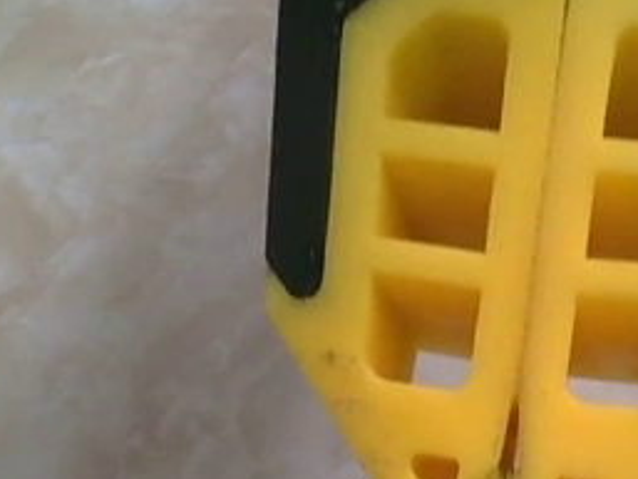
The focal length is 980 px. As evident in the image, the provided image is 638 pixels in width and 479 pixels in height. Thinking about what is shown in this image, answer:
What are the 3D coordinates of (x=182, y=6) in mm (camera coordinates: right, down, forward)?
(-60, -105, 482)

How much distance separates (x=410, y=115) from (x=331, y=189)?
1.2 centimetres

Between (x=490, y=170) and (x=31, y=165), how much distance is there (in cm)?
34.3

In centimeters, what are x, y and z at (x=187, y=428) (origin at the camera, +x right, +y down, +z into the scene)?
(-4.0, 5.7, 30.0)

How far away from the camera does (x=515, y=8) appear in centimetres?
8.9

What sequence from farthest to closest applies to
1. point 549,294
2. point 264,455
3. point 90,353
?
point 90,353, point 264,455, point 549,294

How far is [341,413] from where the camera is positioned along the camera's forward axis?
95mm

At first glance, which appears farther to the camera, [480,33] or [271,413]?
[271,413]

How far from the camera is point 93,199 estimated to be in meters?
0.387

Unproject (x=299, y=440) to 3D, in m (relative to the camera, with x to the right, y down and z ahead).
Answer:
(-0.006, 0.060, 0.290)

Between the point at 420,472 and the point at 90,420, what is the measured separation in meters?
0.230

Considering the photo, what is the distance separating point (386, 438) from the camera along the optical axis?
93 mm

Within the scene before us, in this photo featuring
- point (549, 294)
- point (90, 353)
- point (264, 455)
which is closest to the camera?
point (549, 294)

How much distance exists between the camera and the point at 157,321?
33.6 centimetres

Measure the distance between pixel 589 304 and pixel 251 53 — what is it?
1.214 ft

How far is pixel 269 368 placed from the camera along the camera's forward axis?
1.024 feet

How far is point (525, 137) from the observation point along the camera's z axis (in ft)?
0.291

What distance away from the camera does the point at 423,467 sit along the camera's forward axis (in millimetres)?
95

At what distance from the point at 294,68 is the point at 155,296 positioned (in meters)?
0.256

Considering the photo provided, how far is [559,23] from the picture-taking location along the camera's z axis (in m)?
0.088

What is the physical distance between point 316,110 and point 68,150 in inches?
13.04

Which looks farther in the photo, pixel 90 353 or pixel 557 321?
pixel 90 353
